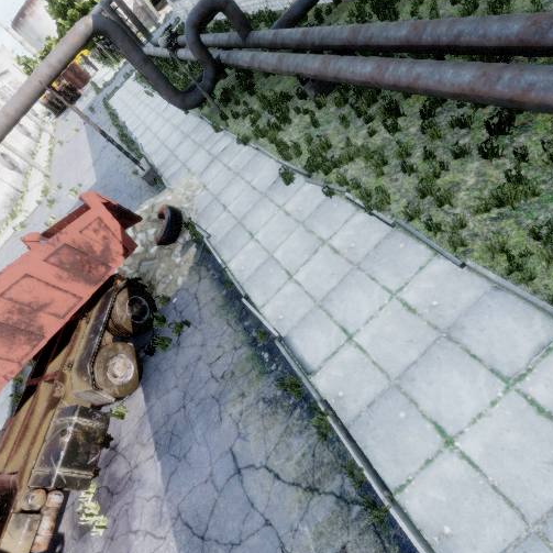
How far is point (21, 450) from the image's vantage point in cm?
708

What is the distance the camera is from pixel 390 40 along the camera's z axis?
770 centimetres

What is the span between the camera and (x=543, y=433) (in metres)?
4.10

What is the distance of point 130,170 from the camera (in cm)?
1760

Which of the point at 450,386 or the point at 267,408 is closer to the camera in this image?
the point at 450,386

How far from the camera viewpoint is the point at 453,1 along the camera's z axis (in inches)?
350

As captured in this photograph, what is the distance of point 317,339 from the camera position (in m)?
6.29

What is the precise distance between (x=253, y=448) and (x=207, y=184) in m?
8.67

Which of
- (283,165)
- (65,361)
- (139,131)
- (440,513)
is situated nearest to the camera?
(440,513)

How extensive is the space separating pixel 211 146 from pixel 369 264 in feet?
29.9

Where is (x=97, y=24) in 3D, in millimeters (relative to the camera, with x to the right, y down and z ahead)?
(-5978, -8384, 11157)

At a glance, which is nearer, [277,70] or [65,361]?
[65,361]

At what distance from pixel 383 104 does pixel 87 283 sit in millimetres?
7847

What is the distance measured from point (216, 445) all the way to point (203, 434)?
393 mm

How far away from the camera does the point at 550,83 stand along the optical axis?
4.78 meters

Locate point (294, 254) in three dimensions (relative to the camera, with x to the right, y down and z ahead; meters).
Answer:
(0.36, -0.49, 7.72)

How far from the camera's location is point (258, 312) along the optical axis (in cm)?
736

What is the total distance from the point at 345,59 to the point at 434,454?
805 cm

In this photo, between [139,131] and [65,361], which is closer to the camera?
[65,361]

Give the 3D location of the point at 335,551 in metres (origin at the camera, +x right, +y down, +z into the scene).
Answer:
(0.74, 3.48, 4.62)

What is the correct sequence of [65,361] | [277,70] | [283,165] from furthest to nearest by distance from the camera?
[277,70]
[283,165]
[65,361]

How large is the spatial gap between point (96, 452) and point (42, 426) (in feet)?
4.12

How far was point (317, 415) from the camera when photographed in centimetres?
534
